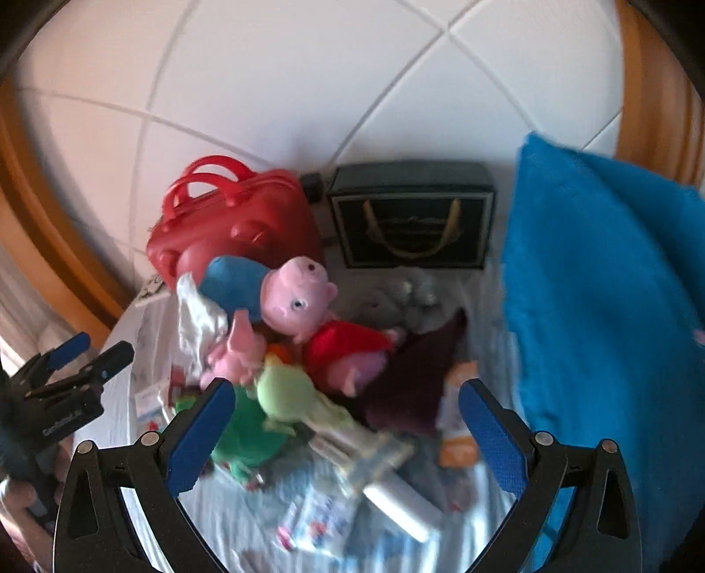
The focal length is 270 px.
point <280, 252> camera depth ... 0.370 m
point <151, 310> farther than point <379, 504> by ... 0.332 m
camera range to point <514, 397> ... 0.273 m
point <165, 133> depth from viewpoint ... 0.364 m
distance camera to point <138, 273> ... 0.633 m
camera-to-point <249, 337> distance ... 0.296 m
